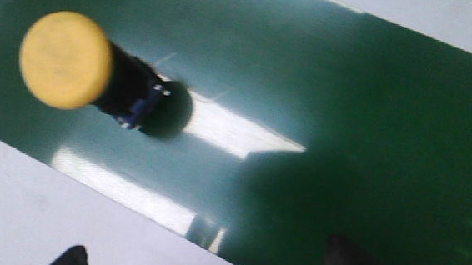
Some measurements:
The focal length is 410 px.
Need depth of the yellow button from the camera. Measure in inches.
5.8 in.

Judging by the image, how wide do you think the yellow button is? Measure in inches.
1.4 in.

